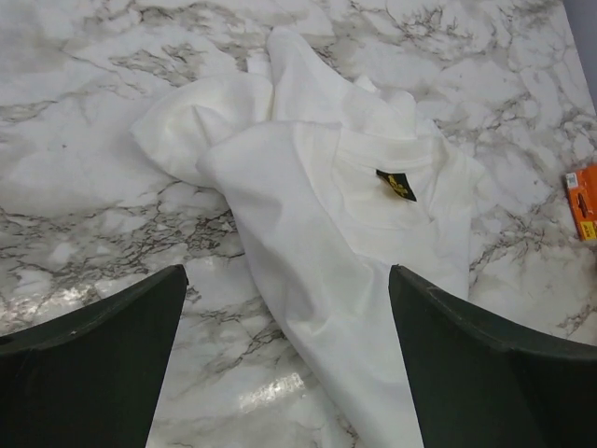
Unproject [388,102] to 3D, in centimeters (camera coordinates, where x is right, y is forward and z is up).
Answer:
(8.5, 35.2, 12.2)

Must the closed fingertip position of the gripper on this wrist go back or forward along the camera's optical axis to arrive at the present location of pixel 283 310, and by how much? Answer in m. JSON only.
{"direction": "forward", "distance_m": 0.124}

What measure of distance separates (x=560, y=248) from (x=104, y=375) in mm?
559

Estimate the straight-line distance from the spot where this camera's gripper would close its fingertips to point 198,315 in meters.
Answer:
0.145

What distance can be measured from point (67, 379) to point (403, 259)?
0.942ft

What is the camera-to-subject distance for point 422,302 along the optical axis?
0.111 metres

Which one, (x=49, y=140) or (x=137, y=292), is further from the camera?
(x=49, y=140)

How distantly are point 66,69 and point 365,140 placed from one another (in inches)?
9.46

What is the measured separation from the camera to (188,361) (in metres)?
0.260

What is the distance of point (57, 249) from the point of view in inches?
9.34

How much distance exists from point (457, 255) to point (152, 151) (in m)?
0.297

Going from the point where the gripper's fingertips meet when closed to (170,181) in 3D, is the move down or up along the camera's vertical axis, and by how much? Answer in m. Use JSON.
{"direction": "up", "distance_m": 0.054}

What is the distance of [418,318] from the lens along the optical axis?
0.114 m

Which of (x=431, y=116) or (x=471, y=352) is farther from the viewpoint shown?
(x=431, y=116)

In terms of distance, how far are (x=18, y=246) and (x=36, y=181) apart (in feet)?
0.144

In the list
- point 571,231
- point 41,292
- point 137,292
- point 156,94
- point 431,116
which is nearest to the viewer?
point 137,292

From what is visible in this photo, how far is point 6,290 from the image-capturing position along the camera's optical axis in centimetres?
22.2

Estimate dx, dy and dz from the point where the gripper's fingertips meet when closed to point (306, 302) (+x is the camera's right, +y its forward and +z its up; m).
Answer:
(0.010, 0.118, -0.035)

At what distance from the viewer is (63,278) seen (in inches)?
9.29

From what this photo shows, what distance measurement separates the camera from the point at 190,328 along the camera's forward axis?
0.265 metres

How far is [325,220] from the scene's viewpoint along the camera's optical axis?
0.846 ft

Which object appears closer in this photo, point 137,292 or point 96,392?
point 96,392

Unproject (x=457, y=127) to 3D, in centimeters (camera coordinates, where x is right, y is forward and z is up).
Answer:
(18.7, 43.4, 12.1)

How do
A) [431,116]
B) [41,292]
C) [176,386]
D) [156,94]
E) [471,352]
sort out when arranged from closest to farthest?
[471,352], [41,292], [176,386], [156,94], [431,116]

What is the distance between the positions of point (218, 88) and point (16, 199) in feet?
0.539

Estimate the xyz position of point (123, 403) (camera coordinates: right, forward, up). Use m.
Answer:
(-0.048, 0.099, -0.048)

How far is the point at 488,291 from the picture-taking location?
409 mm
